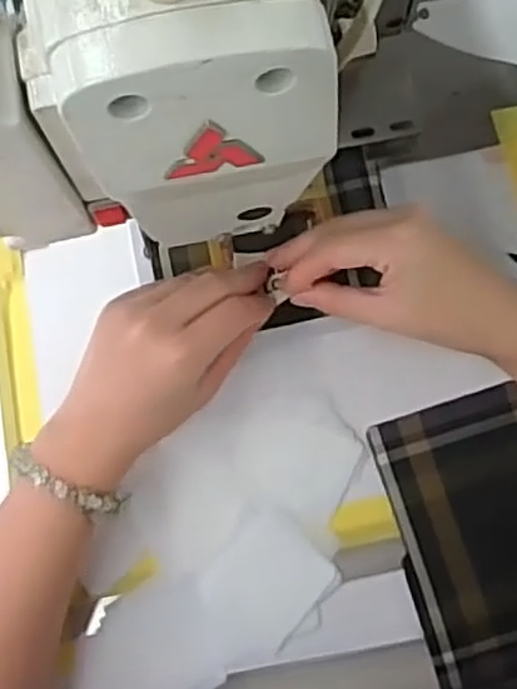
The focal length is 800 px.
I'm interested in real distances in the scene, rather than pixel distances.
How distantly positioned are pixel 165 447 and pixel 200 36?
0.283m

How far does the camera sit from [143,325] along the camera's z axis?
0.396 m

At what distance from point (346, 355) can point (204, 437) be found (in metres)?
0.097

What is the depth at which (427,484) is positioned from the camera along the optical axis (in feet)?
1.550

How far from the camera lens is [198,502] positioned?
0.475 meters

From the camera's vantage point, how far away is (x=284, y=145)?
0.307m

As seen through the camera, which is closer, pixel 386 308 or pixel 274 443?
pixel 386 308

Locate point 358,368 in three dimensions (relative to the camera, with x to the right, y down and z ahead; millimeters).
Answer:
(61, 13, 486)

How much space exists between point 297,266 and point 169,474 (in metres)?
0.146

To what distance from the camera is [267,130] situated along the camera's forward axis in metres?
0.295

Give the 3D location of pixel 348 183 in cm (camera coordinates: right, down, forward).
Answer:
(5.8, -10.4, 50.7)

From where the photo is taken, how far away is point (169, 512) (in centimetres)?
47.3

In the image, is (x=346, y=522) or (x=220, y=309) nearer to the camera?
(x=220, y=309)

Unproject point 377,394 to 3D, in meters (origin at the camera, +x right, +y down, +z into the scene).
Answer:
(0.071, 0.029, 0.483)

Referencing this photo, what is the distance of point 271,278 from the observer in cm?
45.5

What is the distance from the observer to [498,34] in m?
0.524

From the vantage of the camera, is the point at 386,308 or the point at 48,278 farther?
the point at 48,278

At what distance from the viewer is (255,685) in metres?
0.475

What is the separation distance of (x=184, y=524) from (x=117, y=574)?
47mm

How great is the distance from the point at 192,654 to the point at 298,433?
0.441 ft

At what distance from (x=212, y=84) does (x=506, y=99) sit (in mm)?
321
